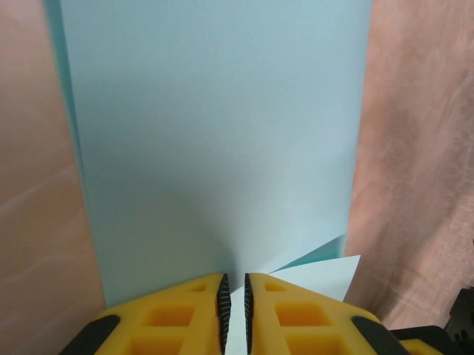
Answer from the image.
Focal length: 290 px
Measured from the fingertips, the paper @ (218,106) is 2.2 in away.
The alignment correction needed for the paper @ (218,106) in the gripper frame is 0.2 in left and 2.2 in up.
